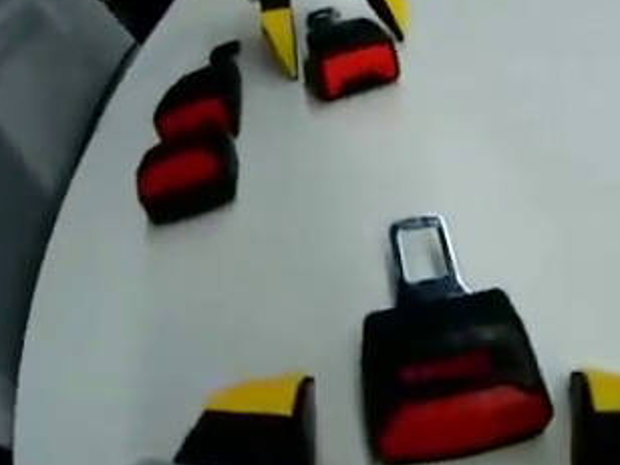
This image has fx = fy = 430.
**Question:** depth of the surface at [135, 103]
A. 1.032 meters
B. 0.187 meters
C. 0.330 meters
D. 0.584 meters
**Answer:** C.

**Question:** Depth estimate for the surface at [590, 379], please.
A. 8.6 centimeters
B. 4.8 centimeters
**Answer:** A.

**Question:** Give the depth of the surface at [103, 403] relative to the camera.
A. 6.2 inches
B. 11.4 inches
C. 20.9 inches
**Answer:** A.

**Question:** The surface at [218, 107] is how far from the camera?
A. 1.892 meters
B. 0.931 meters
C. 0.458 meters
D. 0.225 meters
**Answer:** D.

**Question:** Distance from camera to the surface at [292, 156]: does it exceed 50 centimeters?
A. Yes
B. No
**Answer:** B.

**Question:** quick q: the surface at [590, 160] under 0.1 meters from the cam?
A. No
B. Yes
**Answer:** A.

